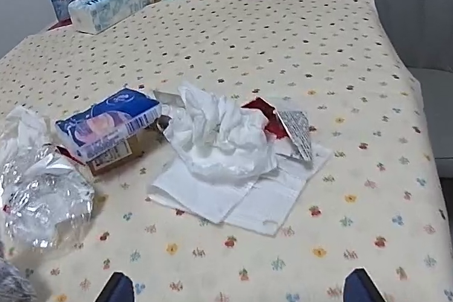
**Question:** If the picture were gradually cropped from its left side, which of the white tissue located at (218, 138) or the blue tissue pack located at (101, 127) would survive longer? Answer in JSON.
**Answer:** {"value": "the white tissue"}

**Question:** If this photo were rotated 90 degrees clockwise, would the blue tissue pack located at (101, 127) end up nearer the bottom or top? Answer in JSON.
**Answer:** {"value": "top"}

